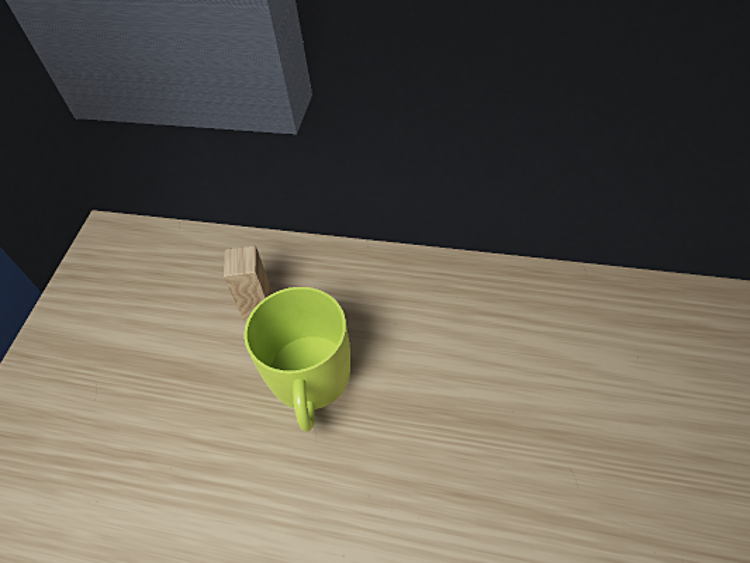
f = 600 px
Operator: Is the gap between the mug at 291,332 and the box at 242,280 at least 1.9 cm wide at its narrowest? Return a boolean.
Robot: True
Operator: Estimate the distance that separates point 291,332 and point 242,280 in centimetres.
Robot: 6.4
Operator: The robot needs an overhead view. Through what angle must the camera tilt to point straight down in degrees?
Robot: 38
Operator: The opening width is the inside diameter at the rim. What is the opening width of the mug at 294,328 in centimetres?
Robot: 7.6
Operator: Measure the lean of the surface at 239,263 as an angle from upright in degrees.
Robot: 90
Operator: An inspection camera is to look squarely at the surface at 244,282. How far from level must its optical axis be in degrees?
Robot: 0
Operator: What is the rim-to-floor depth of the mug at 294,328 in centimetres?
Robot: 6.8
